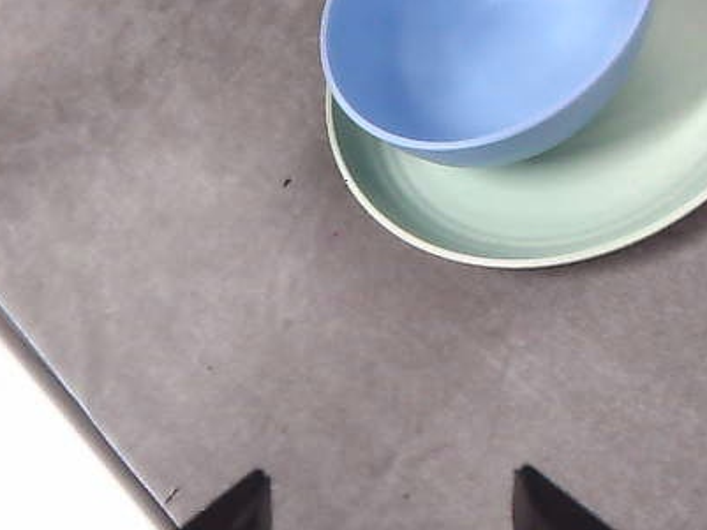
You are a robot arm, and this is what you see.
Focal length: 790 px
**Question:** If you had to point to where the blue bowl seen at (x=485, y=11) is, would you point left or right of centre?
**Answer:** right

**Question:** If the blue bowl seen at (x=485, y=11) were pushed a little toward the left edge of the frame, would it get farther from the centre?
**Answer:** no

